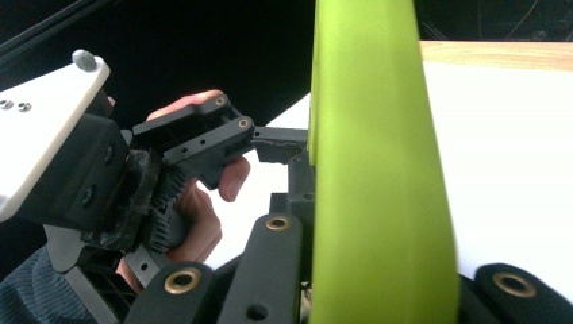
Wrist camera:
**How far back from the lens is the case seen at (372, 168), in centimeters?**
5.8 centimeters

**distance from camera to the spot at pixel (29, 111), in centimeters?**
10.1 centimeters

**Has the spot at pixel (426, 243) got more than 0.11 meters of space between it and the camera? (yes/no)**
no

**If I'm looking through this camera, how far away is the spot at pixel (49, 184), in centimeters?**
10.9 centimeters

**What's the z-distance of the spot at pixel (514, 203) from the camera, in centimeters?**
24.6 centimeters

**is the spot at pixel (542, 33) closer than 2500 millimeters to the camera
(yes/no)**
yes

